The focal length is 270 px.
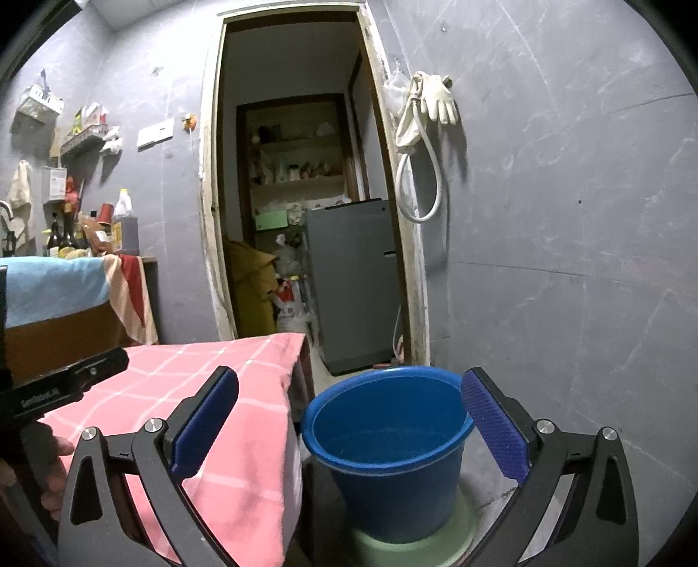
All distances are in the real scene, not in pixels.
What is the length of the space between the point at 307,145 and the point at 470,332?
1967mm

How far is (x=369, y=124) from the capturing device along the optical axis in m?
1.60

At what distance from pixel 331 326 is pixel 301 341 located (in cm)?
79.8

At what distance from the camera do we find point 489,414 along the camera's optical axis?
3.28 inches

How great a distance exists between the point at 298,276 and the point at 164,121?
4.480ft

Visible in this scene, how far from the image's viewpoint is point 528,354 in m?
0.56

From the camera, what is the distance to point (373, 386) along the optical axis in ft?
1.61

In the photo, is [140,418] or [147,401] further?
[147,401]

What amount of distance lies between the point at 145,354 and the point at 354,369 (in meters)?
1.08

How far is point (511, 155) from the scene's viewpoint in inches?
19.72

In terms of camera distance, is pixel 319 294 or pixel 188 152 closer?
pixel 188 152

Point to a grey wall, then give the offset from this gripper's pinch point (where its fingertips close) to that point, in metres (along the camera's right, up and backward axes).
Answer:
[567, 217], offset (0.445, 0.184, -0.260)

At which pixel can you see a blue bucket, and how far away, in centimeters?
(386, 441), 49.5 centimeters

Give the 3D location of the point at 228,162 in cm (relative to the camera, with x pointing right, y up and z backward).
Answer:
(-97.0, 105.7, -188.3)

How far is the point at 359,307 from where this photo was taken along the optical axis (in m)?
1.33

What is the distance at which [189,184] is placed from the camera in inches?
31.03

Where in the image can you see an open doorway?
(301,217)

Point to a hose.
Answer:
[438,172]

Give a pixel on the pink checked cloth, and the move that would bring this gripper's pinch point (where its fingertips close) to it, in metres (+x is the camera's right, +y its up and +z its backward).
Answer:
(251, 436), offset (-0.097, -0.110, -0.101)

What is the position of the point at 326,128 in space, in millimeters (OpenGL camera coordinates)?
(-174, 1392, -2001)

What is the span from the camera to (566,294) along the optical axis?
42.3cm

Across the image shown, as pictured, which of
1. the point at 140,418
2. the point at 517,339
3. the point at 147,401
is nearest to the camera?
the point at 140,418
